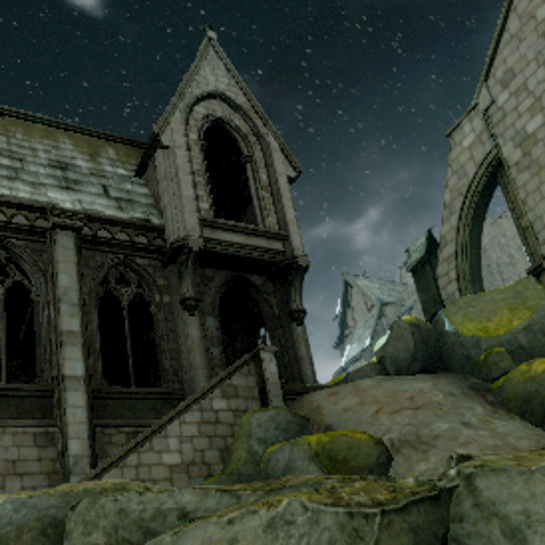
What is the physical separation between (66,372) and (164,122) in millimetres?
9302

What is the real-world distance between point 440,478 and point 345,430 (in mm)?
9060

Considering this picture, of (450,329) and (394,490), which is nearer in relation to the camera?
(394,490)

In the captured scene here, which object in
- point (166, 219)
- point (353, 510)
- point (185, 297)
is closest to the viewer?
point (353, 510)

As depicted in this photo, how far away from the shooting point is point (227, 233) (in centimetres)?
2100

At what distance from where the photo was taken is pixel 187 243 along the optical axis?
1964 centimetres

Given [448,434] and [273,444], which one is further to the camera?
[273,444]

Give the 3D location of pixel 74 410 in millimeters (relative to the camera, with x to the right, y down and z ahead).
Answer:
(-4816, 3497, 15992)

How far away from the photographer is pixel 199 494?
5.25 metres

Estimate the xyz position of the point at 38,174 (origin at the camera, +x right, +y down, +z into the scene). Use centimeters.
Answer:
(-698, -277, 2117)

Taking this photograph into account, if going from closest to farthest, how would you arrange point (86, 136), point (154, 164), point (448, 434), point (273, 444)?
point (448, 434), point (273, 444), point (154, 164), point (86, 136)

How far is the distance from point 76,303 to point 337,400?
758cm

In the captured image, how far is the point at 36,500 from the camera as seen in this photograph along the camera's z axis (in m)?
6.24

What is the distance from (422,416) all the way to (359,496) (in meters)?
9.60

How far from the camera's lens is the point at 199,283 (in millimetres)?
20831

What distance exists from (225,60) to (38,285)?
1172 cm

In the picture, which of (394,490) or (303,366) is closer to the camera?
(394,490)

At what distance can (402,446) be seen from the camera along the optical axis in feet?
37.5

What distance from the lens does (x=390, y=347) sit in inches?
664

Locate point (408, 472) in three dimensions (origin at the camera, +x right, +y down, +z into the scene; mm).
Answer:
(2447, 3594, 10810)

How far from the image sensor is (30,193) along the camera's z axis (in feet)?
65.1

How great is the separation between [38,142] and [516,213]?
15.9 meters

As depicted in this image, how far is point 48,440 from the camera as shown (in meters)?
15.6
